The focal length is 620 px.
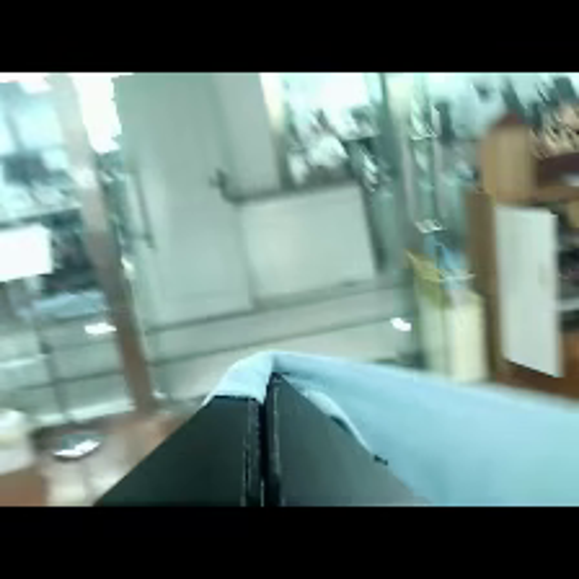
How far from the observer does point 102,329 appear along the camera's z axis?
1.828m

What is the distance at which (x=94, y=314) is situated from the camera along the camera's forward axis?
1.813 m
